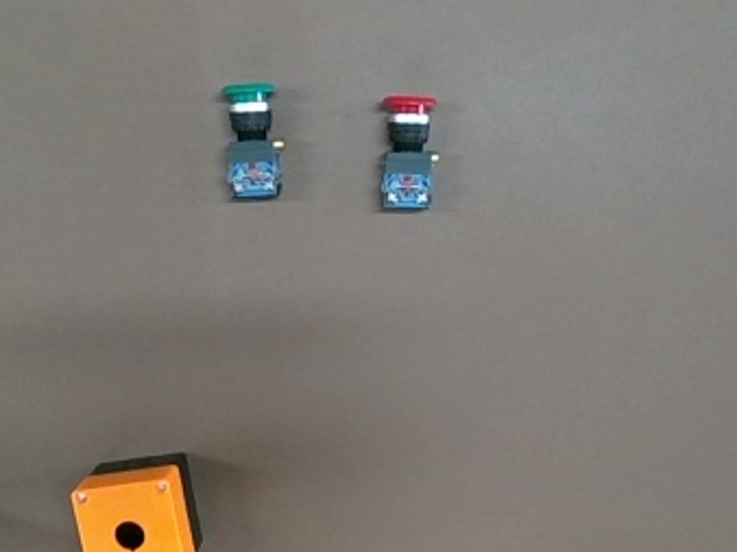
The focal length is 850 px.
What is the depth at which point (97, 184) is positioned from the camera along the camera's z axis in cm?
63.1

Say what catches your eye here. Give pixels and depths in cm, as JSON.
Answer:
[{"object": "orange box", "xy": [136, 522], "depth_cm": 59.8}]

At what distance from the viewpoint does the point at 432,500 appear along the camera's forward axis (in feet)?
2.162

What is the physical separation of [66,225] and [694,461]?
0.517 metres

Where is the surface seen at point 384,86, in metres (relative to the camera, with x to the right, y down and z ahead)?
(0.012, -0.136, 0.624)

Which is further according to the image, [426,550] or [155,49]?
[426,550]

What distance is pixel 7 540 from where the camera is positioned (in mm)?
662

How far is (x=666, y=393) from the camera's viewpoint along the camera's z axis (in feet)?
2.129

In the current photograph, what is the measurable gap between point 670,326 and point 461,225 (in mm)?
179

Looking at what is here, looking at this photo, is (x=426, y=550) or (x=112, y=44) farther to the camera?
(x=426, y=550)

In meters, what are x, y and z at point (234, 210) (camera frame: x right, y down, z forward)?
(-0.099, -0.047, 0.634)

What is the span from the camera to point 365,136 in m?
0.628

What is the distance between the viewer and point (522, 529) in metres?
0.661

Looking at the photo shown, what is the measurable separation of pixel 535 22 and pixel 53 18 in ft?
1.127

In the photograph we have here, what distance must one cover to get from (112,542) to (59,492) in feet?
0.281

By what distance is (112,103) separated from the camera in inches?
24.61

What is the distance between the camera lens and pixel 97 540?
0.599 metres
